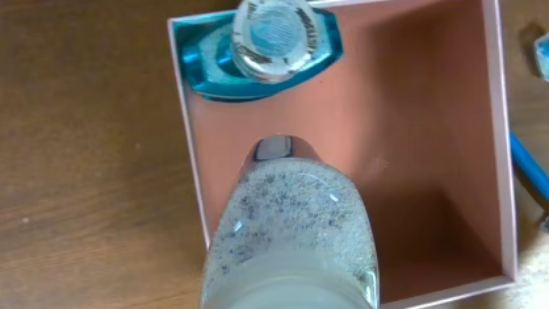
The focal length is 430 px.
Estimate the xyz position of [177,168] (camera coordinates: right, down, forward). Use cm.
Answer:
(-7.4, 1.2, 33.1)

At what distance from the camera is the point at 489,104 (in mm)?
267

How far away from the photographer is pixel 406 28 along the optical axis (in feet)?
1.114

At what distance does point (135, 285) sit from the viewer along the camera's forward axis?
333mm

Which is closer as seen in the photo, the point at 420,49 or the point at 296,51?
the point at 296,51

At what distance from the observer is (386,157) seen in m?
0.346

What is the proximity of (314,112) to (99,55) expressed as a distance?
16.4 cm

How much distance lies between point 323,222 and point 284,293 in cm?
2.2

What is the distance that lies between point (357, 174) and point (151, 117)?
0.166m

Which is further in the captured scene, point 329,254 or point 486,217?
point 486,217

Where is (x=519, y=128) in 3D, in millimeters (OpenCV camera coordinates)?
(211, -23, 358)

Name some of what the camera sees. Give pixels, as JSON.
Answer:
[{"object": "clear bottle", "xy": [292, 257]}]

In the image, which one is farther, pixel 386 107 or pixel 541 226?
pixel 541 226

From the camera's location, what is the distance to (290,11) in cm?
15.6

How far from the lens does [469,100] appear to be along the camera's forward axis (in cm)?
29.1

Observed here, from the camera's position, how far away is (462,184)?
1.046 feet

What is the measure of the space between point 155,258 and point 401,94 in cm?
23.5

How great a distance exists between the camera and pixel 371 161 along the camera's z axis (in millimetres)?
345
